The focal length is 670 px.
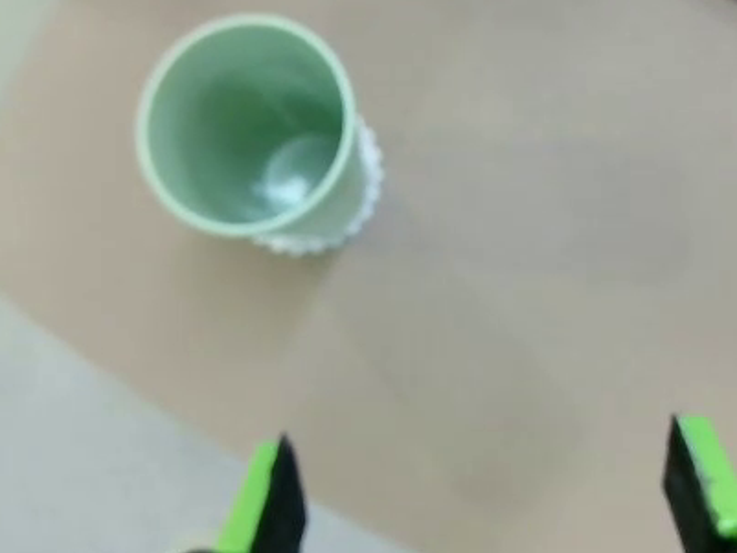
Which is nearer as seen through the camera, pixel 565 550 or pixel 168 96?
pixel 168 96

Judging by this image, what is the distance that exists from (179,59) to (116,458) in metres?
1.331

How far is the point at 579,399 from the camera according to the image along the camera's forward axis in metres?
0.392

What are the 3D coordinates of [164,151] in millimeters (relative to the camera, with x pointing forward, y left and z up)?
(271, 87, 51)

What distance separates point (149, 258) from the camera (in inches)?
16.56

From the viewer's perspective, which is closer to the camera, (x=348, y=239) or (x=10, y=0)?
(x=348, y=239)

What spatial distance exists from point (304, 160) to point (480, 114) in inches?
4.44

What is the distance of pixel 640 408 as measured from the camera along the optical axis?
38.8 cm

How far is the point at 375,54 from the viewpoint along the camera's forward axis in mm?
406

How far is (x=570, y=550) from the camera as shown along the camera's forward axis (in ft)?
1.284

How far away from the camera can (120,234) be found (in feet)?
1.389

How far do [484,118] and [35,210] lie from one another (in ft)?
1.024

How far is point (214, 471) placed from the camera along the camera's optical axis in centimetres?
138.3

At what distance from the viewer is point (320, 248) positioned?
40.8 centimetres

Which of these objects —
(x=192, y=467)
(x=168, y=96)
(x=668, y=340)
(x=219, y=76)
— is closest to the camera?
(x=168, y=96)

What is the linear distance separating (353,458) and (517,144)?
21.8 cm

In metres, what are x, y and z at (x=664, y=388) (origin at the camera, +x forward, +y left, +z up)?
(0.386, -0.182, -0.073)

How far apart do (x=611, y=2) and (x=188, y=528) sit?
1367 millimetres

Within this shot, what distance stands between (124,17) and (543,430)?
39.2 centimetres

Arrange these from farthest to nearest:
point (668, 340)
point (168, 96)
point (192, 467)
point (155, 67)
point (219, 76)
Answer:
point (192, 467) → point (155, 67) → point (668, 340) → point (219, 76) → point (168, 96)

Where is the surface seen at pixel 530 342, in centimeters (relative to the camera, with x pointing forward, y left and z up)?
(39.5, -9.7, -4.1)

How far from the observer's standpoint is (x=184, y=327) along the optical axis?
41.7 cm

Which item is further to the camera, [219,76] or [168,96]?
[219,76]
